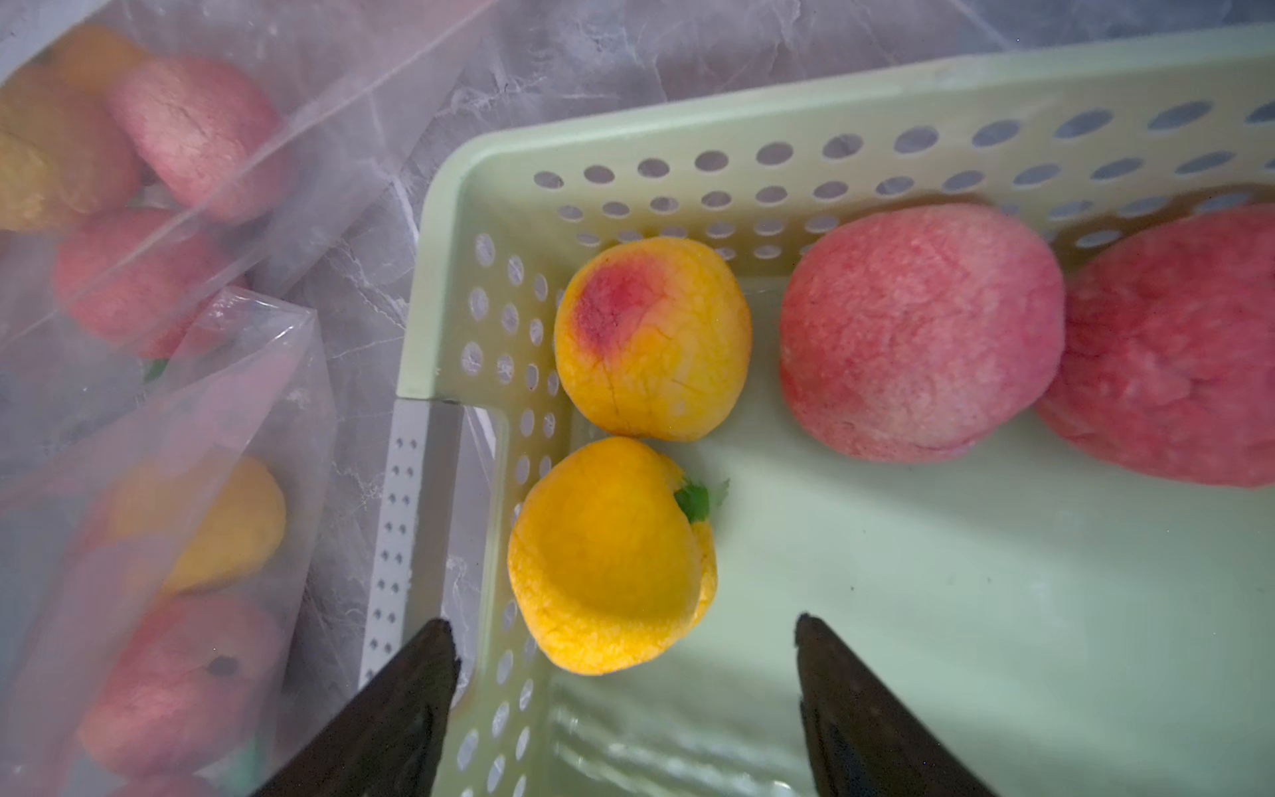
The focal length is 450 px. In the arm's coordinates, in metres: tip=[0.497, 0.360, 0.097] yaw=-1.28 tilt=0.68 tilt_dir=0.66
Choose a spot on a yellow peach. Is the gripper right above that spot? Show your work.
Yellow peach: pixel (611, 560)
Where the gripper would land: (649, 613)
Error right in the image ≈ -0.010 m
Error up in the image ≈ 0.012 m
Image right, in the arm's axes = (cos(yaw), sin(yaw)) = (cos(-1.28), sin(-1.28)) = (0.287, -0.958)
Image up, in the arm's axes = (-sin(yaw), cos(yaw)) = (0.958, 0.287)
Move = error right × image right + error up × image up = -0.010 × (0.287, -0.958) + 0.012 × (0.958, 0.287) = (0.009, 0.013) m
Target = tip + move = (0.497, 0.360) + (0.009, 0.013) = (0.506, 0.373) m
Length of the move = √(0.009² + 0.013²) = 0.016 m
Lined up (within 0.02 m)? 0.016 < 0.02, so yes
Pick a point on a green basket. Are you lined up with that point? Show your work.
Green basket: pixel (759, 104)
Where the gripper would land: (649, 613)
Error right in the image ≈ 0.031 m
Error up in the image ≈ 0.108 m
Image right, in the arm's axes = (cos(yaw), sin(yaw)) = (cos(-1.28), sin(-1.28)) = (0.287, -0.958)
Image up, in the arm's axes = (-sin(yaw), cos(yaw)) = (0.958, 0.287)
Move = error right × image right + error up × image up = 0.031 × (0.287, -0.958) + 0.108 × (0.958, 0.287) = (0.112, 0.001) m
Target = tip + move = (0.497, 0.360) + (0.112, 0.001) = (0.609, 0.361) m
Length of the move = √(0.112² + 0.001²) = 0.112 m
Lined up (within 0.02 m)? 0.112 ≥ 0.02, so no
